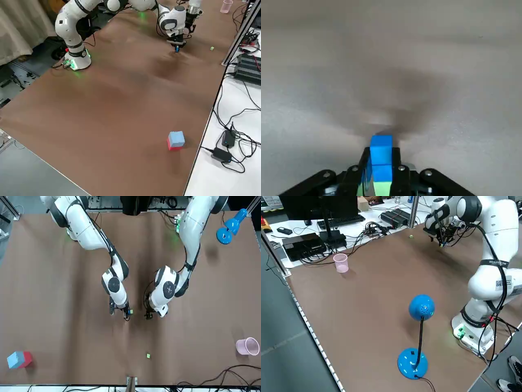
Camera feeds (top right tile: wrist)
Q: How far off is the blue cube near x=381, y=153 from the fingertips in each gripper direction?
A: 1 mm to the left; 9 mm up; 18 mm back.
